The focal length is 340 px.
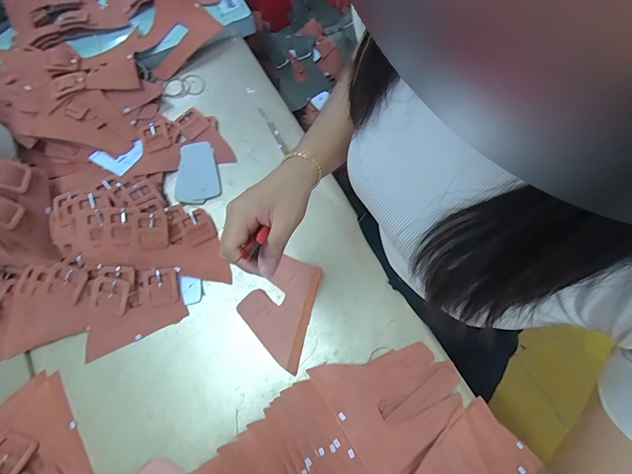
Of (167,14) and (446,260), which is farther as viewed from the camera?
(167,14)

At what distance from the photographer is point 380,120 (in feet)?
0.93

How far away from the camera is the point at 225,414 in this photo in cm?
46.5

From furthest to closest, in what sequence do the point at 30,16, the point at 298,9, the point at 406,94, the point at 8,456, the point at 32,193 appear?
the point at 298,9 > the point at 30,16 > the point at 32,193 > the point at 8,456 > the point at 406,94

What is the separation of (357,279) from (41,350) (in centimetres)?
46.8

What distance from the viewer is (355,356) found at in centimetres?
48.3

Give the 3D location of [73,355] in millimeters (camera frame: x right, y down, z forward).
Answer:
(-348, 170, 494)

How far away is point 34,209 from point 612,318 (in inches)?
26.33

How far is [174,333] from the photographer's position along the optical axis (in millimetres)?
501

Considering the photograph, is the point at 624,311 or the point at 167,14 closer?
the point at 624,311

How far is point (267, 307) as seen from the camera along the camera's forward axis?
19.73 inches

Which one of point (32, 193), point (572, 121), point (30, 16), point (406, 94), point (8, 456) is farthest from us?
point (30, 16)

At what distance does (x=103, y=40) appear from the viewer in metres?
0.64

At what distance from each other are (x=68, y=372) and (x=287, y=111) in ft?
1.73

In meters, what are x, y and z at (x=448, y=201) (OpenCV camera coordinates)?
(0.097, -0.026, 0.250)

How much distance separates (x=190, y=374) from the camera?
48.0 cm

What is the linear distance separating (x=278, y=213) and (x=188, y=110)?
0.40 m

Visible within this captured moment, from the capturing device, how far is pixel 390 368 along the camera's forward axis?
1.513 feet

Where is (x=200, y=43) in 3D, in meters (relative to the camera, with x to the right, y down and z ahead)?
(-0.218, -0.366, 0.651)

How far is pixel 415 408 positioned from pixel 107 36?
81.2cm

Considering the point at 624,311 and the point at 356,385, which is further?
the point at 356,385

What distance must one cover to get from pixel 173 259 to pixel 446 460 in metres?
0.46

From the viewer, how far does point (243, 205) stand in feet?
1.01
